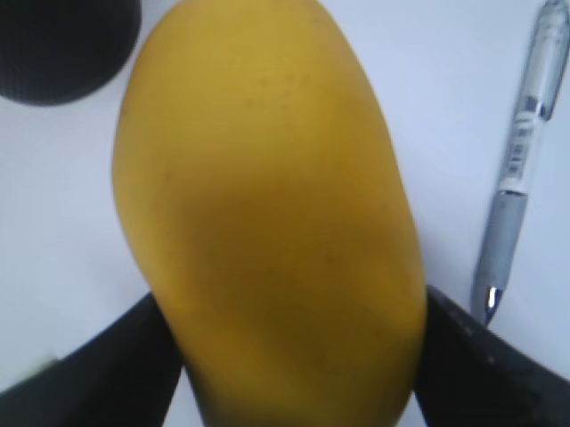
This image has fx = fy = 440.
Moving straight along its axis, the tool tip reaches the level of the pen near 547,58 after 8 centimeters.
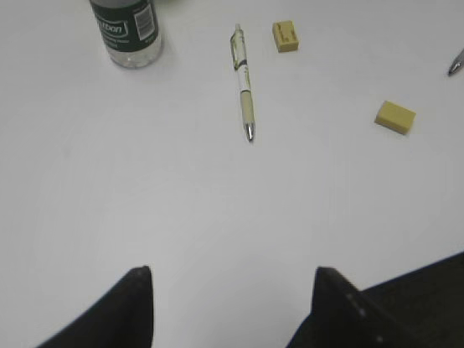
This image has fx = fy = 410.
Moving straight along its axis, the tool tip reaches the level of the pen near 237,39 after 37 centimeters.
